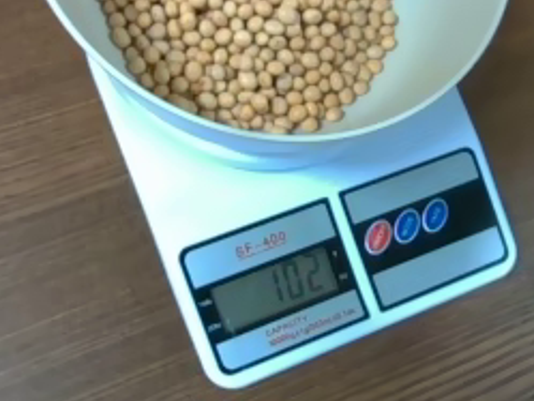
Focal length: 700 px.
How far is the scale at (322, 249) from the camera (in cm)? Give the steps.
True span ≈ 14.9 cm
Opposite edges: (153, 231), (467, 116)
Span in pixels = √((467 - 153)² + (231 - 116)²) = 334 px
Distance = focal length × true span / span in pixels = 700 × 14.9 / 334 = 31.2 cm
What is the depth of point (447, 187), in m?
0.315
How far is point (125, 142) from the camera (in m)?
0.286
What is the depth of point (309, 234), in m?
0.298
